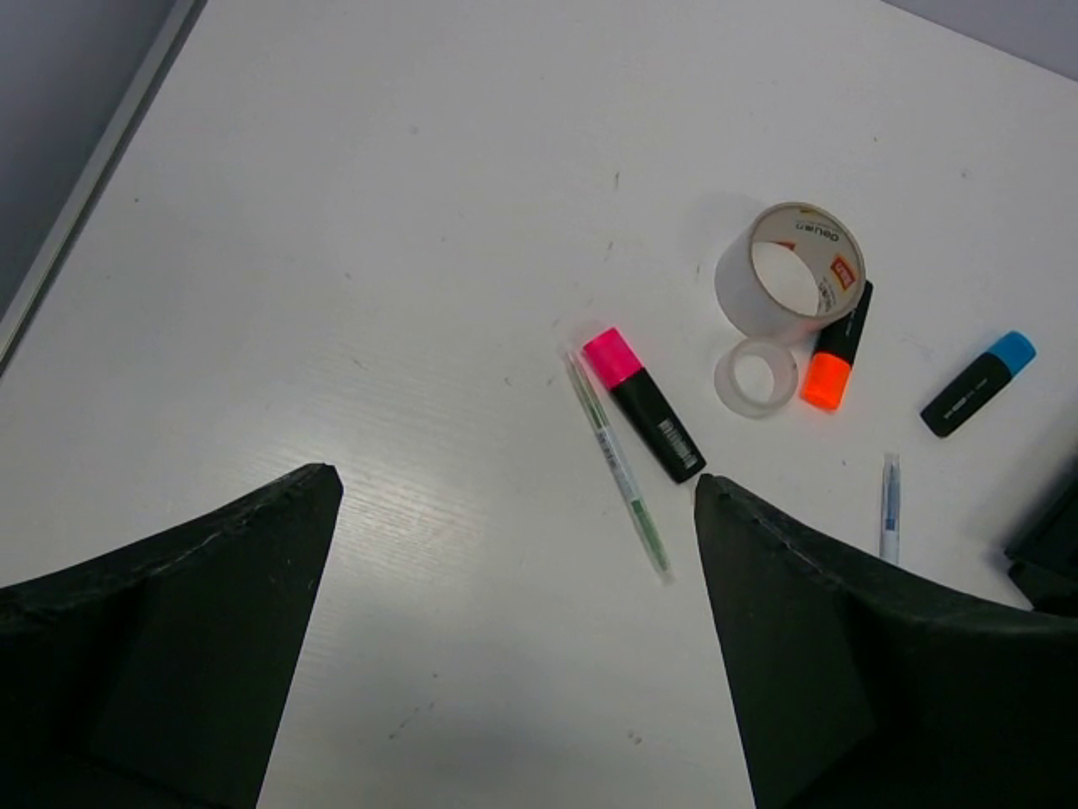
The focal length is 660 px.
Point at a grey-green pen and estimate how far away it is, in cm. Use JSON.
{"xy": [590, 400], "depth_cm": 40.8}
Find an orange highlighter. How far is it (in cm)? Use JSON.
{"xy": [836, 344], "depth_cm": 44.4}
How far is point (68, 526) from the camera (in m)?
0.339
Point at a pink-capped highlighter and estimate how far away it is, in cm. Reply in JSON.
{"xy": [624, 375], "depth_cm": 40.5}
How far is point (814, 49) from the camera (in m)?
0.526
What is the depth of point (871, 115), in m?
0.520
